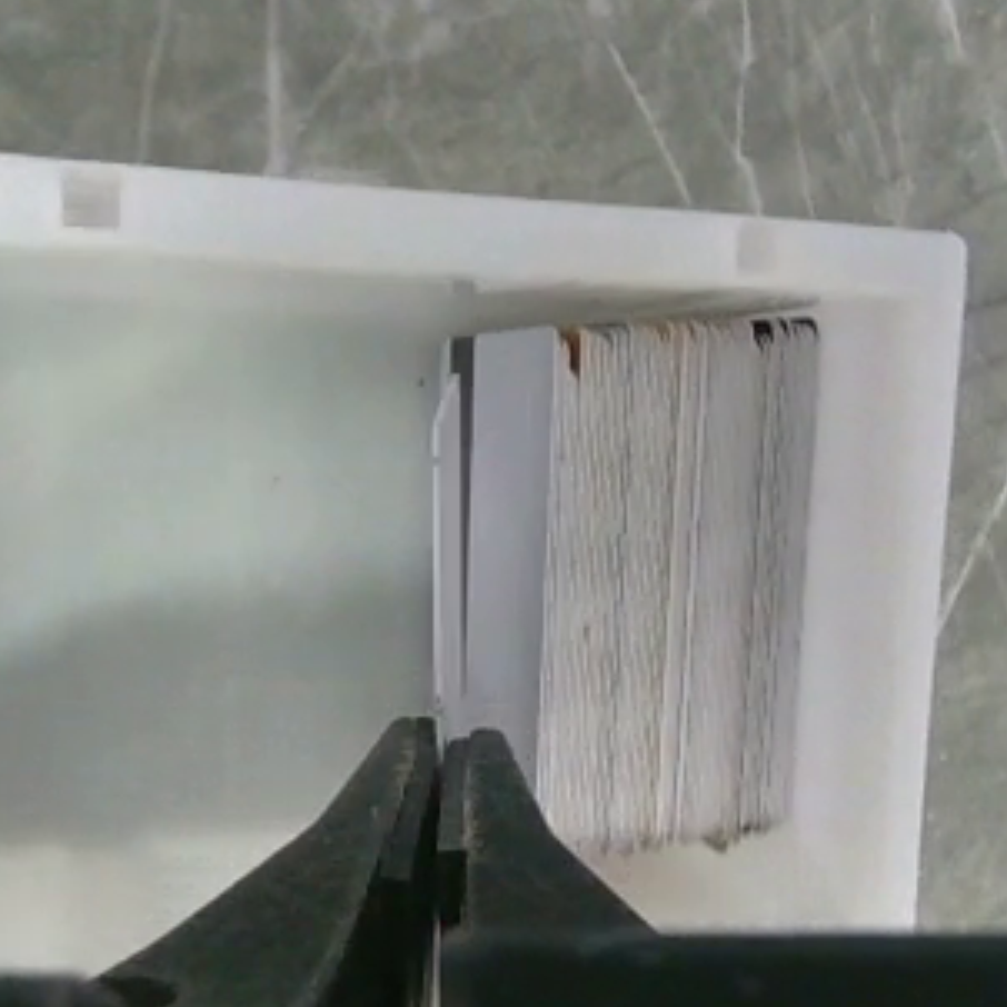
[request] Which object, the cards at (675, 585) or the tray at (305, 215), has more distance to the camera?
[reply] cards
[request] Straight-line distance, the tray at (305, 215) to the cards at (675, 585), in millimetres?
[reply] 83
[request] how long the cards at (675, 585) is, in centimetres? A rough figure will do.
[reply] 8
